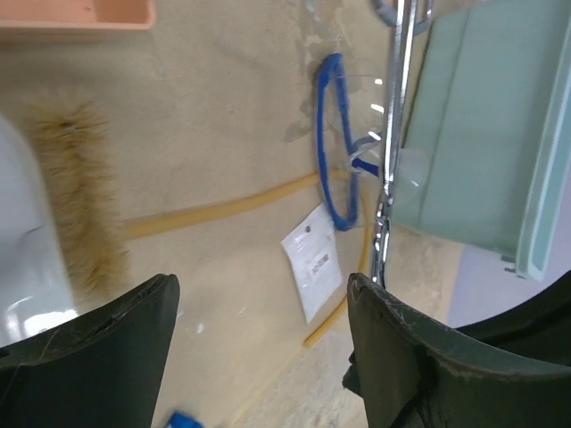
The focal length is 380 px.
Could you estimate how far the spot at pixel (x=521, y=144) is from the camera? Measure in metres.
About 0.342 m
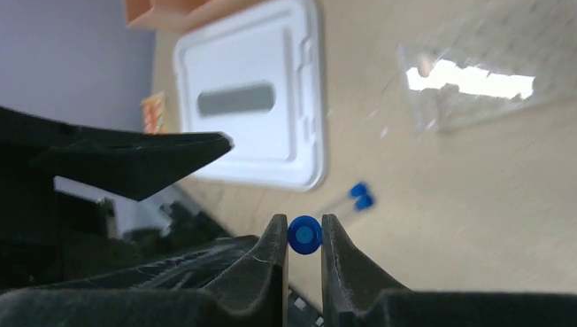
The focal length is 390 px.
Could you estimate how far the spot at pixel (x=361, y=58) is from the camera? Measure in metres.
About 0.378 m
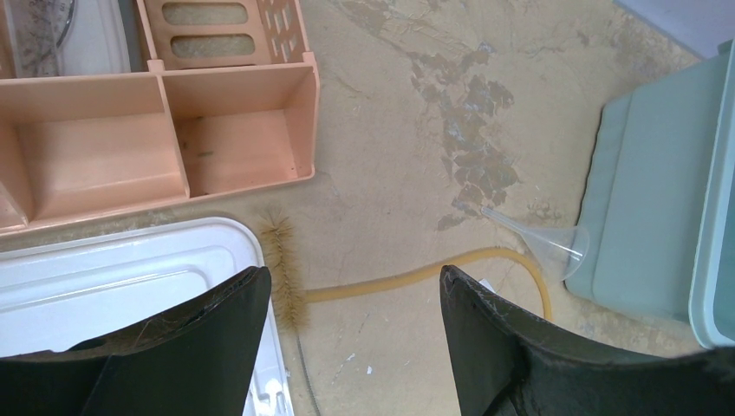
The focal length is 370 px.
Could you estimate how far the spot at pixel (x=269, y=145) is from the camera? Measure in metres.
About 0.289 m
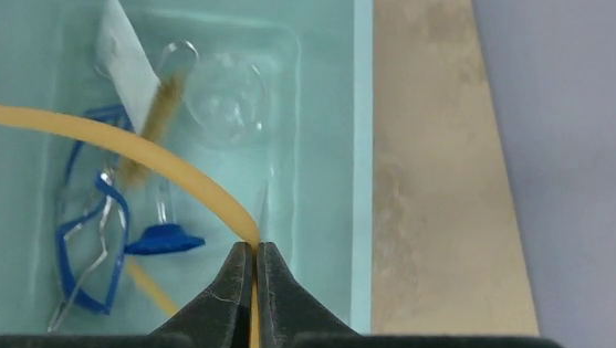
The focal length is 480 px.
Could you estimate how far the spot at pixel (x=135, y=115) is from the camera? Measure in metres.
About 0.325 m
